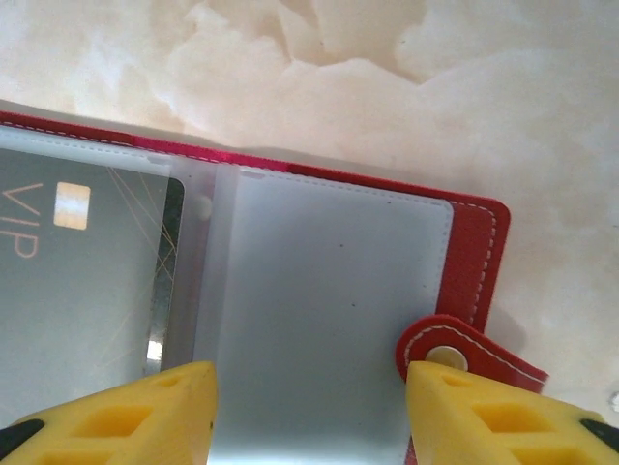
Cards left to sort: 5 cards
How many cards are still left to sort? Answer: There are 5 cards left to sort.
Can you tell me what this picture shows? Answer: An open red card holder with a grey VIP card in one clear sleeve lies on a beige marbled surface, with yellow gripper fingers at the bottom edge.
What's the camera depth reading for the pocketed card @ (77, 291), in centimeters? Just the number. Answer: 10.0
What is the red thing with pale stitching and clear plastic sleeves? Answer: It is an open card holder.
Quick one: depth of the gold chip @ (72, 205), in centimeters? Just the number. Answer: 9.8
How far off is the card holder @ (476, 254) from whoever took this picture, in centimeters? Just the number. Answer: 9.9
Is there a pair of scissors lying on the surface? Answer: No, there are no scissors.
